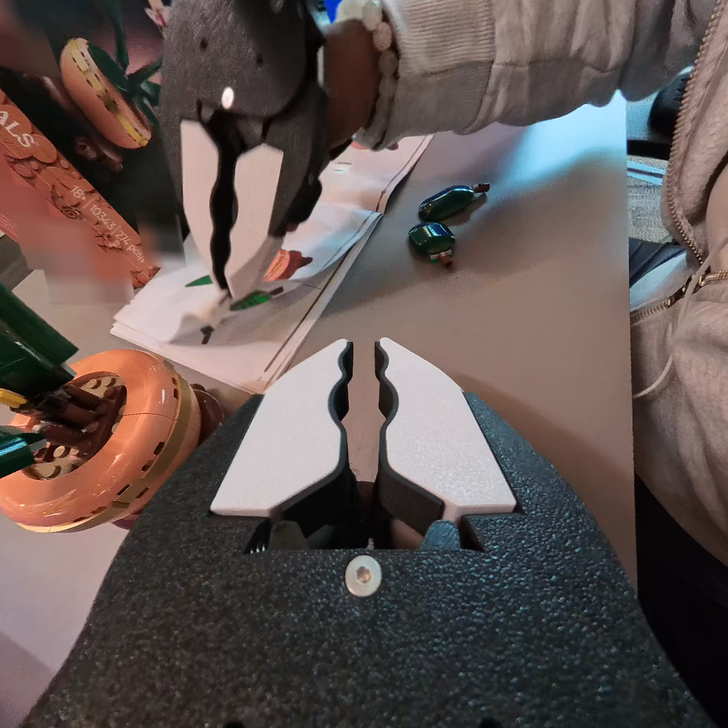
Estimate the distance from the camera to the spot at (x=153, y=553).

Approximately 5.7 cm.

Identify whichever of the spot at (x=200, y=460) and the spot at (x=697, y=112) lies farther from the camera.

The spot at (x=697, y=112).

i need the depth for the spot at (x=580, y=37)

Approximately 18.2 cm.

